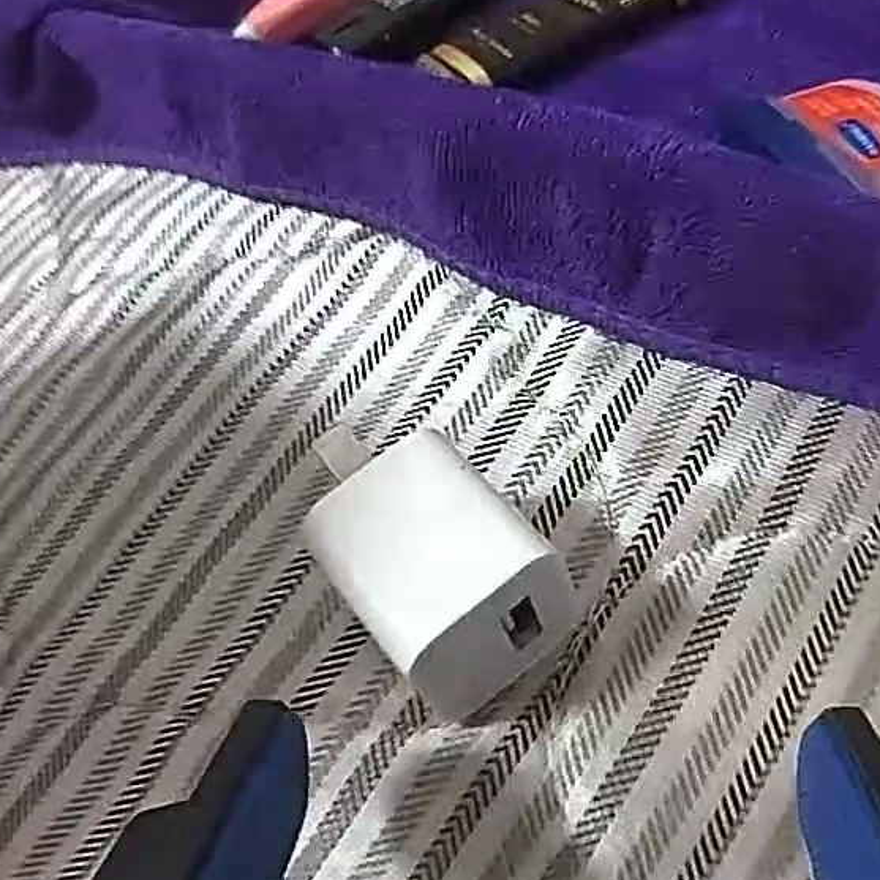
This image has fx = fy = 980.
how long is the white charger
[A] 4.0 centimetres
[B] 7.0 centimetres
[C] 2.3 centimetres
A

I want to know how far the white charger is from the camera.
[A] 12.3 centimetres
[B] 7.9 centimetres
A

Could a parallel gripper set to 4 centimetres close around the white charger?
[A] Yes
[B] No
A

